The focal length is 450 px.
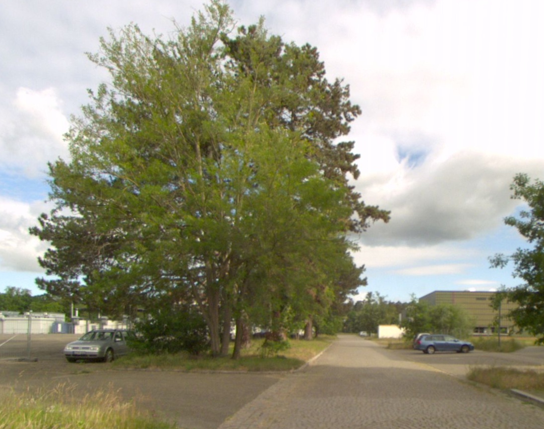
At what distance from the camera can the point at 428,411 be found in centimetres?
819

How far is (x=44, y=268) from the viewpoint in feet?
86.2

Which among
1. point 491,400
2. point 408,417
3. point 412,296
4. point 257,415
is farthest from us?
point 412,296

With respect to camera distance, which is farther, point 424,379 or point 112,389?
point 424,379

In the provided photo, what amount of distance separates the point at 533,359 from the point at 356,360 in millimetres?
10111

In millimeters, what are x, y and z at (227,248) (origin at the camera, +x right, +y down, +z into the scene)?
(-1479, 1251, 16423)

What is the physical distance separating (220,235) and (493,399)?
10108 millimetres

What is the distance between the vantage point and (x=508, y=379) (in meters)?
11.8

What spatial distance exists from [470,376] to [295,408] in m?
8.46

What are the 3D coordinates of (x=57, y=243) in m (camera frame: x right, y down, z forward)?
(-10.23, 1.70, 24.35)

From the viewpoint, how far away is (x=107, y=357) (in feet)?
63.2

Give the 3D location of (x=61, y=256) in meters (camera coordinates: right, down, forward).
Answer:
(-9.90, 2.24, 23.79)

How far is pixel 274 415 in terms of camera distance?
8.48 meters

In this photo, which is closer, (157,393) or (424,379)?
(157,393)

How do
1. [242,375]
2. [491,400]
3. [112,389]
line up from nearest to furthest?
[491,400] → [112,389] → [242,375]

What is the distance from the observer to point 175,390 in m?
11.8

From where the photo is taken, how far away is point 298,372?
1676cm

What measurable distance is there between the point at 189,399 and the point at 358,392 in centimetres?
430

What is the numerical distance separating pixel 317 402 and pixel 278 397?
175cm

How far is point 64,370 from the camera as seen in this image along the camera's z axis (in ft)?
57.7

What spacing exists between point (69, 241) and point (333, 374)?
1469 cm

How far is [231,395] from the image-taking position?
435 inches

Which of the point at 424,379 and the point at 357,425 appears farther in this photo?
the point at 424,379
